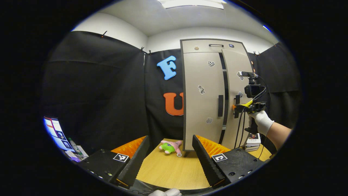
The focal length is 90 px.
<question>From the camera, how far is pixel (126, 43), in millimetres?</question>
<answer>661mm</answer>
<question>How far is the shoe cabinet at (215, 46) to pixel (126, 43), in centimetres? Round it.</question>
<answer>88cm</answer>
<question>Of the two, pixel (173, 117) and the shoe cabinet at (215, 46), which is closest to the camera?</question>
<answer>the shoe cabinet at (215, 46)</answer>
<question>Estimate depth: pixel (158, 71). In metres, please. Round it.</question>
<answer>1.05m</answer>
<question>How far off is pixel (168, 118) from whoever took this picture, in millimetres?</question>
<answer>1038mm</answer>
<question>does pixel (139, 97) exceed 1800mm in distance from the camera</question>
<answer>no</answer>
